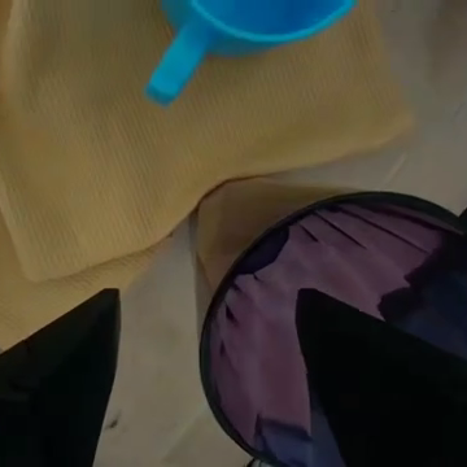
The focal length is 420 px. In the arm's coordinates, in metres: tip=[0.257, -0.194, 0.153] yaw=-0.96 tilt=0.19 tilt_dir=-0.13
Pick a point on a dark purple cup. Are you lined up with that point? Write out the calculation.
Dark purple cup: at (348, 260)
Going straight down, the gripper lands at: (161, 217)
Error right in the image: about 0.048 m
Error up in the image: about 0.007 m, after correcting for the viewing angle (in raw pixels, the point is below the landing spot)
Image right, in the arm's axes = (cos(yaw), sin(yaw)) = (cos(-0.96), sin(-0.96)) = (0.574, -0.819)
Image up, in the arm's axes = (-sin(yaw), cos(yaw)) = (0.819, 0.574)
Move = error right * image right + error up * image up = 0.048 * (0.574, -0.819) + 0.007 * (0.819, 0.574) = (0.033, -0.035) m
Target = tip + move = (0.257, -0.194) + (0.033, -0.035) = (0.290, -0.229) m
Length of the move = sqrt(0.033^2 + (-0.035)^2) = 0.048 m
Lined up (within 0.02 m)? 0.048 >= 0.02, so no
